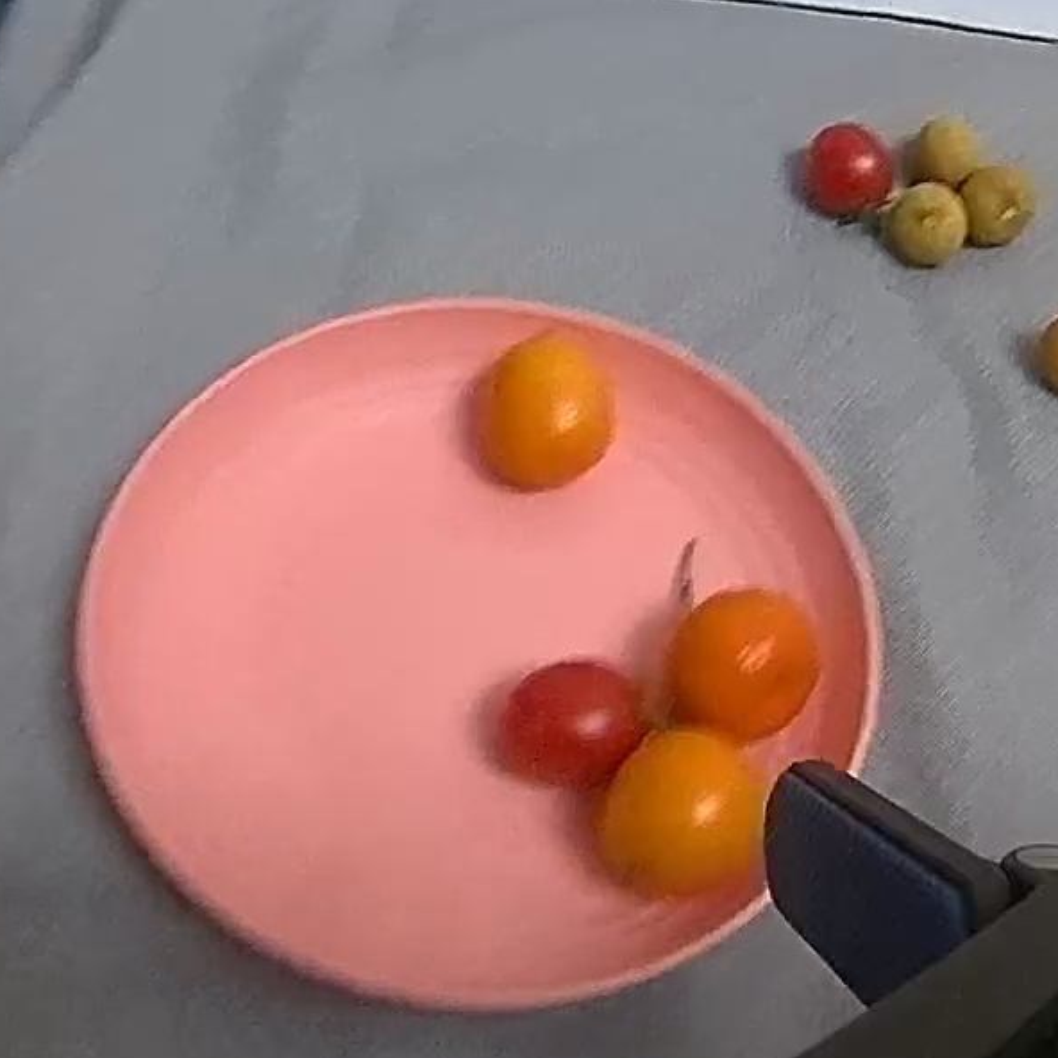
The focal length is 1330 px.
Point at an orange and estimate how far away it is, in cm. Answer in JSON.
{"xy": [738, 662], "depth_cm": 29.8}
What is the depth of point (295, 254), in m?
0.423
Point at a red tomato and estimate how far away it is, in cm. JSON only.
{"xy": [570, 719], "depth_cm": 29.8}
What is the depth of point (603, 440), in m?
0.354
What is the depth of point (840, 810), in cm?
12.2
